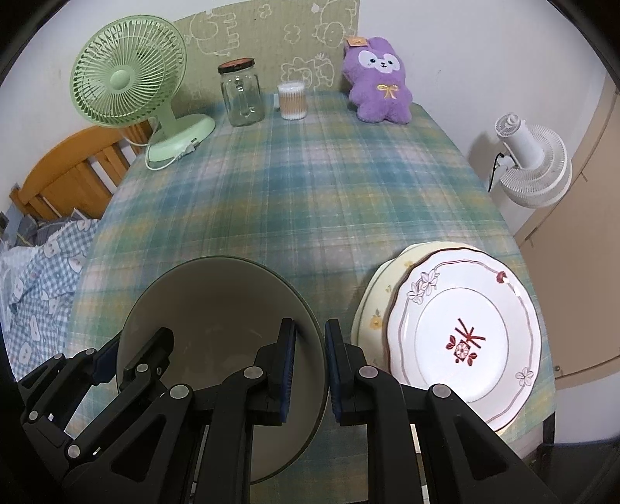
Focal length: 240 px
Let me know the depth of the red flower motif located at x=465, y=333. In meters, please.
0.190 m

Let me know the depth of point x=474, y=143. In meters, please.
0.591 m

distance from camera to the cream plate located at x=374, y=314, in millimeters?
190 mm

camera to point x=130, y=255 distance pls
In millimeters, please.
281 mm

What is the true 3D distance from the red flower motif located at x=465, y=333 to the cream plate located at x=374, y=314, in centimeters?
10.2 cm

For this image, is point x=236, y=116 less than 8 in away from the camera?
nope

